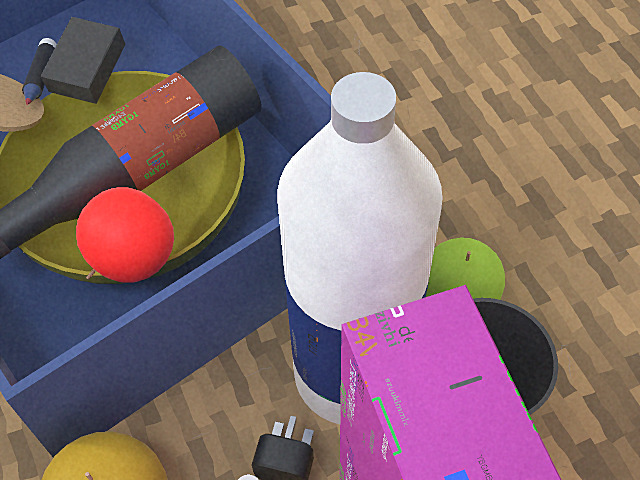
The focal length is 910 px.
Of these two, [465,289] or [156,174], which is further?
[156,174]

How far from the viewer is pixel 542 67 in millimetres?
838

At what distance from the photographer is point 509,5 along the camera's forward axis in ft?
2.889

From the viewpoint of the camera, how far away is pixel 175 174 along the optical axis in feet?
2.526

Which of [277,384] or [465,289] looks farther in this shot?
[277,384]

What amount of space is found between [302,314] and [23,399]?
180 mm

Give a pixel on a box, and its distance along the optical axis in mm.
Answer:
(83, 60), 729 mm

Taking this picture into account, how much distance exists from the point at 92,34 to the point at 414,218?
397mm

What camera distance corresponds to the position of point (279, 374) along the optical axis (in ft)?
2.235

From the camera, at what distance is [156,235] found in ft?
2.004

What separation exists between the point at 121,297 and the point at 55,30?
305 mm

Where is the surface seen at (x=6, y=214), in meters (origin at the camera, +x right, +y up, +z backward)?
(-0.223, 0.018, -0.645)

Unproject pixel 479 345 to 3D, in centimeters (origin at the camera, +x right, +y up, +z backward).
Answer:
(6.7, -4.4, -37.9)

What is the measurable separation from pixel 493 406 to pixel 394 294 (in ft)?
0.461

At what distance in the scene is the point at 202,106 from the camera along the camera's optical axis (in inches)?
26.36

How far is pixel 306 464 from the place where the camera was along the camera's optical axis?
24.08 inches

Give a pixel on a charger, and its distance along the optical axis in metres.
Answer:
(283, 454), 0.611 metres

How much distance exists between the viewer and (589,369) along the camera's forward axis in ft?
2.230

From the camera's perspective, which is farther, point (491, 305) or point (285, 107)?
point (285, 107)
